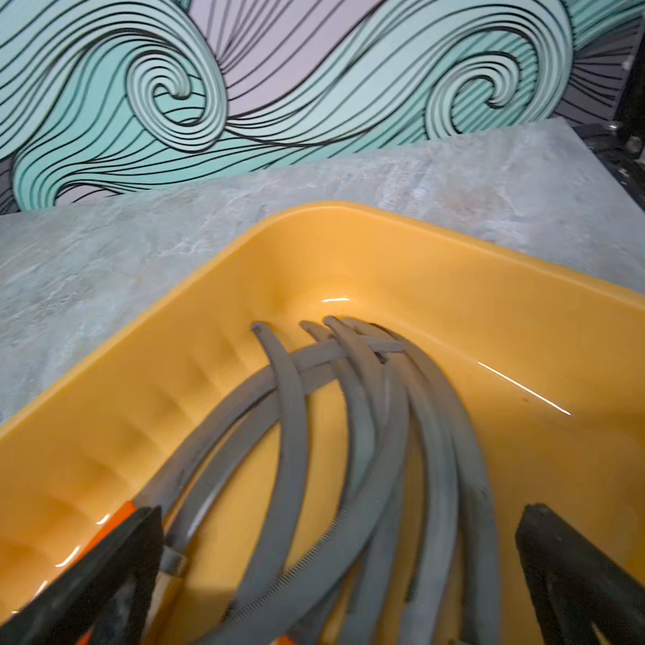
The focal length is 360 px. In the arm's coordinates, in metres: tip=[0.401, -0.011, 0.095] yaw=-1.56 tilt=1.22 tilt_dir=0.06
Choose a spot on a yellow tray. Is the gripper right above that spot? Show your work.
Yellow tray: pixel (643, 424)
Where the gripper would land: (361, 581)
Error right in the image ≈ 0.125 m
Error up in the image ≈ 0.047 m
Image right, in the arm's axes = (cos(yaw), sin(yaw)) = (cos(-1.56), sin(-1.56)) = (0.011, -1.000)
Image up, in the arm's axes = (-sin(yaw), cos(yaw)) = (1.000, 0.011)
Move = error right · image right + error up · image up = 0.125 · (0.011, -1.000) + 0.047 · (1.000, 0.011) = (0.048, -0.124) m
Target = tip + move = (0.401, -0.011) + (0.048, -0.124) = (0.449, -0.135) m
Length of the move = √(0.048² + (-0.124)²) = 0.133 m
Lined up (within 0.02 m)? 0.133 ≥ 0.02, so no
